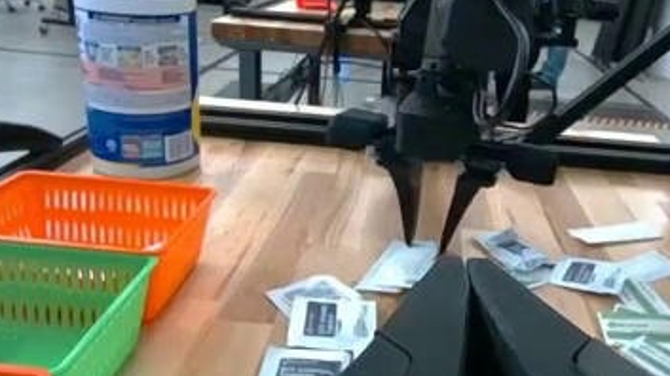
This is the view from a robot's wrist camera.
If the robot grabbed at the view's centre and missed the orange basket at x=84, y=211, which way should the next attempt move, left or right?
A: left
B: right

A

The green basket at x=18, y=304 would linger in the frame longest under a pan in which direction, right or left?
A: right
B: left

B

